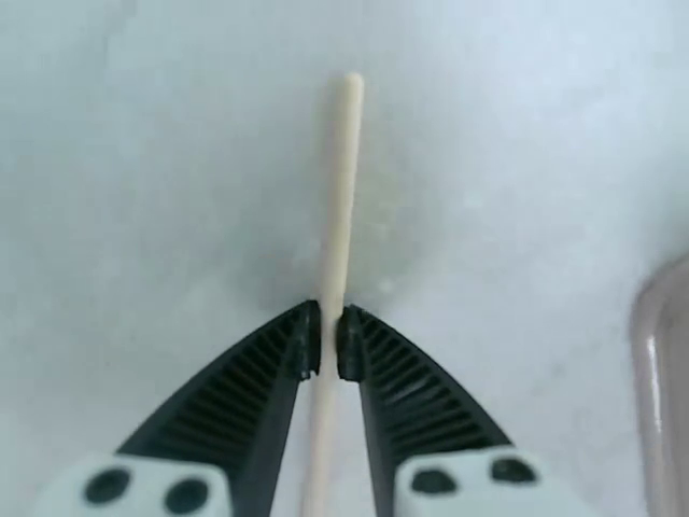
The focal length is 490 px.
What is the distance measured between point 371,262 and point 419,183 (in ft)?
0.082

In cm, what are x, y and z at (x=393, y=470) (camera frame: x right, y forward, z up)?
(0.9, 8.2, -3.6)

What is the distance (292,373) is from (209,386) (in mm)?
19

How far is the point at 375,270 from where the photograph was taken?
0.444 ft

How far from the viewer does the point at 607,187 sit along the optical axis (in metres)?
0.127

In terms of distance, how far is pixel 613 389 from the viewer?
0.146m

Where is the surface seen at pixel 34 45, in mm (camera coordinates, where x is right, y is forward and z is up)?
(-72, 116, 49)

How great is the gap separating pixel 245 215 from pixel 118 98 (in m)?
0.042

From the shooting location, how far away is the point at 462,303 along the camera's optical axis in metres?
0.138

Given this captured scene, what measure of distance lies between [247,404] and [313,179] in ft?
0.193

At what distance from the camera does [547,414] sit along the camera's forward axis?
14.9cm

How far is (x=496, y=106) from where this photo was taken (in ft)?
0.396

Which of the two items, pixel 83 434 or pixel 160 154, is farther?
pixel 83 434

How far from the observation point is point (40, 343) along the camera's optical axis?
0.143m

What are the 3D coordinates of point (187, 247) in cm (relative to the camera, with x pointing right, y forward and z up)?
(-4.1, 13.3, 0.1)

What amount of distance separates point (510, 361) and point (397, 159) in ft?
0.225

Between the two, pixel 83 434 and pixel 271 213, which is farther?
pixel 83 434

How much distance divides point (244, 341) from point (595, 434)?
11.4cm

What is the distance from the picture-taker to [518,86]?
0.391ft

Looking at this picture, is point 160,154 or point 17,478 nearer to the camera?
point 160,154

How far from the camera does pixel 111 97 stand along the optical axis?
12.1cm
